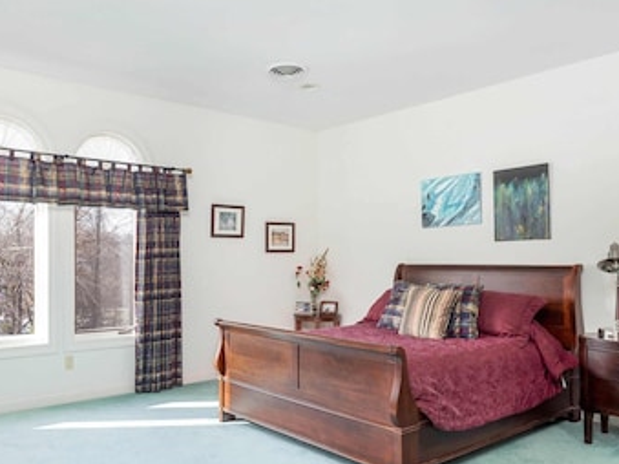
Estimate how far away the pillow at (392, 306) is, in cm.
467.2
